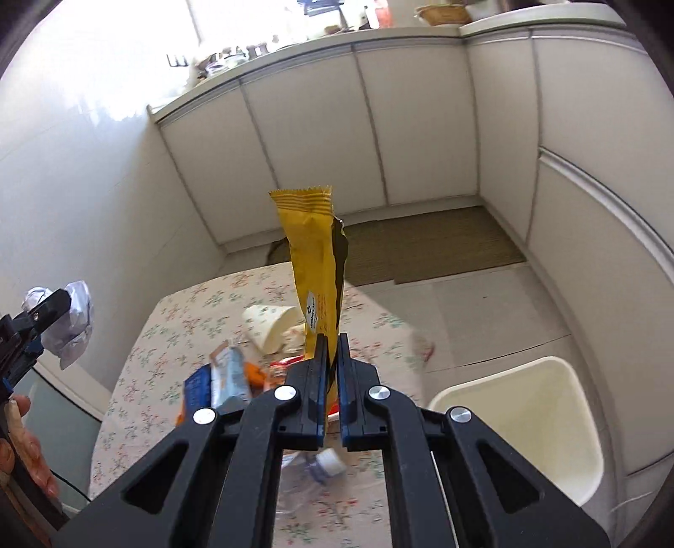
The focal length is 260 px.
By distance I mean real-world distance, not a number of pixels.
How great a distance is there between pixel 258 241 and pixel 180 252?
37.0 centimetres

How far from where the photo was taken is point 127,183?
0.622 meters

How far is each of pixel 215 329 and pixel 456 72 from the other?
3.405 ft

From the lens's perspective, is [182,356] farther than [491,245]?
No

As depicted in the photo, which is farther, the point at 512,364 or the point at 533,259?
the point at 533,259

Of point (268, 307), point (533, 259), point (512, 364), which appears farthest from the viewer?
point (533, 259)

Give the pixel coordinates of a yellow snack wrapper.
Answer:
[314, 261]

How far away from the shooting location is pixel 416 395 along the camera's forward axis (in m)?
0.288

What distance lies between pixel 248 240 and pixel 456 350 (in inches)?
38.11

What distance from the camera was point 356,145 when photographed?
2.719 feet

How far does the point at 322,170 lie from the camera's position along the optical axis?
899mm

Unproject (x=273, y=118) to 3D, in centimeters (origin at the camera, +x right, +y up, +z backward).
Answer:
(-20.2, 55.8, -76.3)

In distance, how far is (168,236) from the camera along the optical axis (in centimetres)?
82.7

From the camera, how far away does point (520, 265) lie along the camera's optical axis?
0.692 metres

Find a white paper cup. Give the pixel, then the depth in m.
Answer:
(269, 326), 0.375 m

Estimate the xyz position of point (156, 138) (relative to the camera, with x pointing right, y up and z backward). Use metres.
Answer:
(-0.692, 0.556, -0.740)

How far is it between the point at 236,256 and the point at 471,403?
3.709 feet

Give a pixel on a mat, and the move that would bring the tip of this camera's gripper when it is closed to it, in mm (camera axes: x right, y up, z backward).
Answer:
(421, 248), offset (316, 143, -748)

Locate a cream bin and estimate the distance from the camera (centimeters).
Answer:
[518, 421], 32.8 centimeters

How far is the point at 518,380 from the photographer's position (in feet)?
0.858

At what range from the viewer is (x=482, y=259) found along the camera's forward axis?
761mm
